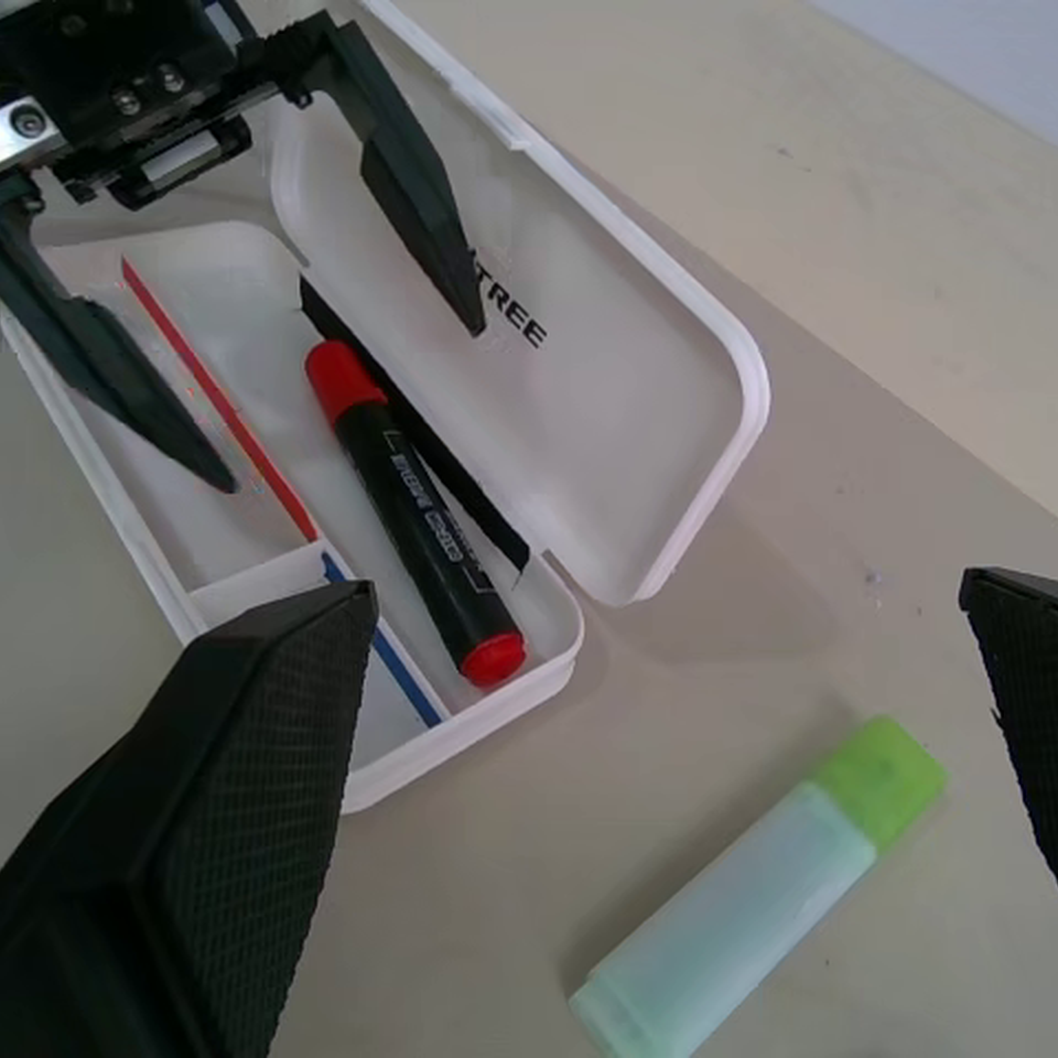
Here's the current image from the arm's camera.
width of the red marker - 1.6cm
the red marker depth value - 22.8cm
